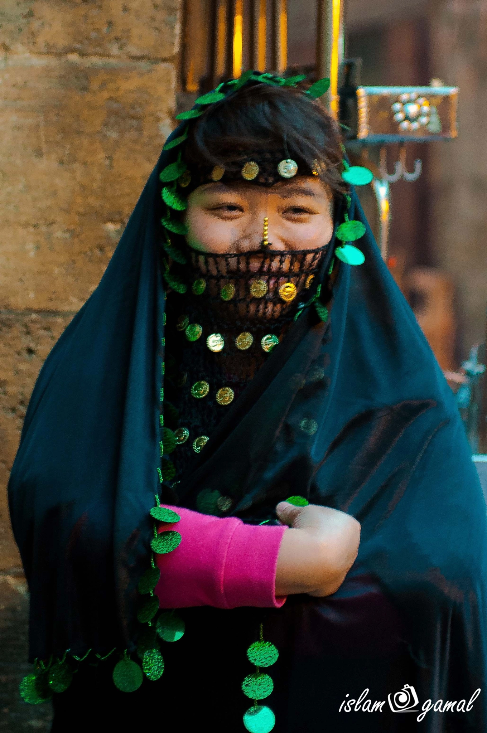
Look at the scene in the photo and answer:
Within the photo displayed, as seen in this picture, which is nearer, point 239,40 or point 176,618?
point 176,618

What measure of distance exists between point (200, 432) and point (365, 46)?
15.7 feet

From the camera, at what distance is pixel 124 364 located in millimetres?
2865

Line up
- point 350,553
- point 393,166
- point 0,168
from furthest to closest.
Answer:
1. point 393,166
2. point 0,168
3. point 350,553

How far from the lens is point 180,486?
9.29 feet

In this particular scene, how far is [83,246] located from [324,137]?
1.85m

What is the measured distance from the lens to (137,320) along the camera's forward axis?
2871 mm

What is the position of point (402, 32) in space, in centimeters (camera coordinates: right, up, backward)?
(85, 179, -761)

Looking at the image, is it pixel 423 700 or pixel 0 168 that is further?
pixel 0 168

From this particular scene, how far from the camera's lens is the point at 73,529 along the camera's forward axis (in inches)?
102

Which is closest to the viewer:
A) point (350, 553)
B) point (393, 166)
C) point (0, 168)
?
point (350, 553)

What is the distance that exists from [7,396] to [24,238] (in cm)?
53

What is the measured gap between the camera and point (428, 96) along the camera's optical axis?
4.85 m

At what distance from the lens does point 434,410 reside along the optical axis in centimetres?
282

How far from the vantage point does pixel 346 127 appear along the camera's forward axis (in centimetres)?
336

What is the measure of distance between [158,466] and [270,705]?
489 mm

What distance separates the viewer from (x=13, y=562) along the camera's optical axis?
191 inches

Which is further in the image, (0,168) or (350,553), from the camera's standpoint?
(0,168)

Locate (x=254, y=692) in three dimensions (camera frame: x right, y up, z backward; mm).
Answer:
(19, -580, -2529)

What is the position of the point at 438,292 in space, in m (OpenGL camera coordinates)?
(1.08, 0.41, -7.91)

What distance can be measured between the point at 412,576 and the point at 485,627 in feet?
0.76

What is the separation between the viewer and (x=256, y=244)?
2.83m

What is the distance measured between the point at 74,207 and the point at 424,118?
1.24 m
